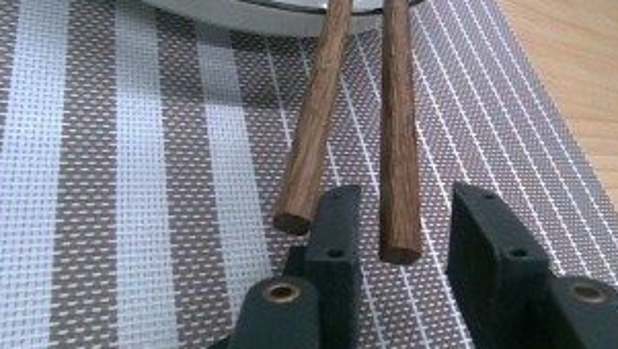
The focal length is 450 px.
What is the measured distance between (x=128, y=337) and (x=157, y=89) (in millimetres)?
69

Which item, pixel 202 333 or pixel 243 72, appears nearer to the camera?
pixel 202 333

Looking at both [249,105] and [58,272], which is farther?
[249,105]

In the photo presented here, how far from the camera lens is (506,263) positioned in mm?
68

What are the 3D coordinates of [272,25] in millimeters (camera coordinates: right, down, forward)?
(-10, -41, 127)

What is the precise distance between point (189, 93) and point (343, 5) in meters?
0.06

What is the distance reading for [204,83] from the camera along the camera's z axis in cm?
13.9

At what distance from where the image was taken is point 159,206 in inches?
4.41

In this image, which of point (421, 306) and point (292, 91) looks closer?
point (421, 306)

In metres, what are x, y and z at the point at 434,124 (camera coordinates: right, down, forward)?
(0.047, -0.019, 0.165)

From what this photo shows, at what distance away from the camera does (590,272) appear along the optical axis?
0.486ft

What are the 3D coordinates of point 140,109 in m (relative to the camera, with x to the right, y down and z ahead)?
(-0.045, -0.017, 0.126)

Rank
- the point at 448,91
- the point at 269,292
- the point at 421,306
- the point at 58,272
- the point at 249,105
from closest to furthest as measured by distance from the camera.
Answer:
the point at 269,292 → the point at 58,272 → the point at 421,306 → the point at 249,105 → the point at 448,91

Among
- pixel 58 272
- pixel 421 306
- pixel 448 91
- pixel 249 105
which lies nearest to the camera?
pixel 58 272

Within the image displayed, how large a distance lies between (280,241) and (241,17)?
60 mm

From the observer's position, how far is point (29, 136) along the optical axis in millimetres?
112

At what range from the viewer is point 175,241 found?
0.11 metres

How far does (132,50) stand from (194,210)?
0.180 ft

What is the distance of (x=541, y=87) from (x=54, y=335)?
21.5cm

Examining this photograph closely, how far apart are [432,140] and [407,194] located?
0.303 ft

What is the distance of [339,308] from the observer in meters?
0.07

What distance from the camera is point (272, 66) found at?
15.3 cm

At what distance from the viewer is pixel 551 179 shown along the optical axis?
0.17 m
